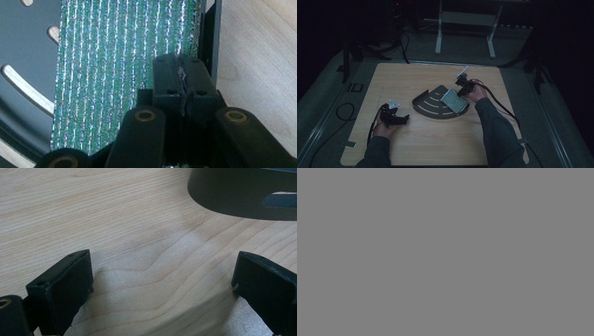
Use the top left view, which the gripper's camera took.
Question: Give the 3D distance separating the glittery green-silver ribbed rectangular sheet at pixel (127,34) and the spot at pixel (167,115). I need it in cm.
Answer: 7.2 centimetres.

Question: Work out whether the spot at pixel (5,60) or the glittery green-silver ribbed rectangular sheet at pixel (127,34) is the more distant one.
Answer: The spot at pixel (5,60).

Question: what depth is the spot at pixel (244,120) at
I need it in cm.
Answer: 7.2 centimetres.

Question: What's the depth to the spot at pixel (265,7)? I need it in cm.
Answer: 16.8 centimetres.

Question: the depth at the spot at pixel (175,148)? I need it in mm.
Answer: 84 millimetres.

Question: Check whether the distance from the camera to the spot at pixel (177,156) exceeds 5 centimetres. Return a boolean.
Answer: True

